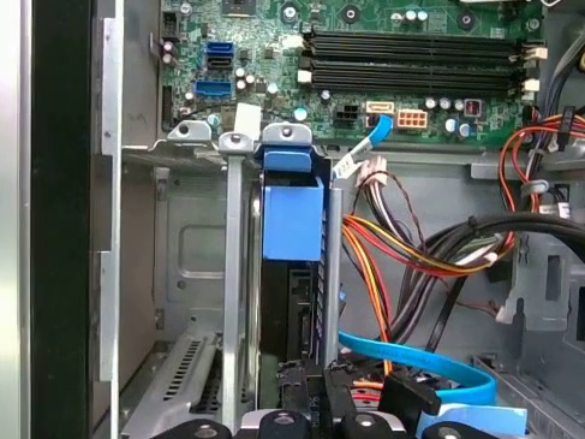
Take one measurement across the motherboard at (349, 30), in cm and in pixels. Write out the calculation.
Actual size: about 24.2 cm
Edge pixels: (163, 28), (541, 34)
Size in the image = sqrt((541 - 163)^2 + (34 - 28)^2) = 378 px
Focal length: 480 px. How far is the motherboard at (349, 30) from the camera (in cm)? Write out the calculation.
Distance = focal length * actual size / size in the image = 480 * 24.2 / 378 = 30.7 cm
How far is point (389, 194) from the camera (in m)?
0.32
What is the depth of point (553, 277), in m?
0.27
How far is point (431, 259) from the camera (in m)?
0.26
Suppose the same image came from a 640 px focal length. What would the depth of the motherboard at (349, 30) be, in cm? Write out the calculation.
Distance = focal length * actual size / size in the image = 640 * 24.2 / 378 = 41.0 cm
